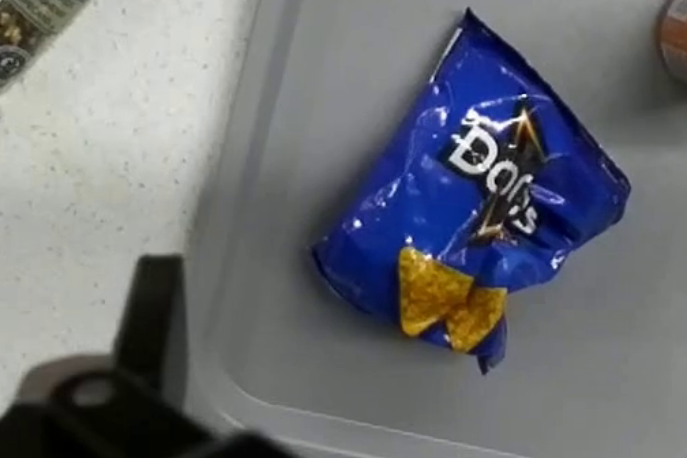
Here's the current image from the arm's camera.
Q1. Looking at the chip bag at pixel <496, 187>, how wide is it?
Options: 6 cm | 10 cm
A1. 10 cm

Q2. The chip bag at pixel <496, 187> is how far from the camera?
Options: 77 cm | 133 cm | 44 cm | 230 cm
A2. 44 cm

